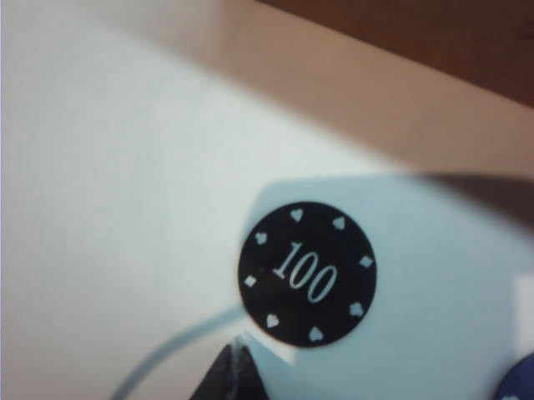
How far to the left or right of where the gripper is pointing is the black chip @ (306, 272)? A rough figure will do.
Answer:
2cm right
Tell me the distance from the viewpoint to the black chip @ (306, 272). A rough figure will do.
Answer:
10cm
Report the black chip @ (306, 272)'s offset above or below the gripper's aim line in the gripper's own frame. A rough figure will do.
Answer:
1cm up
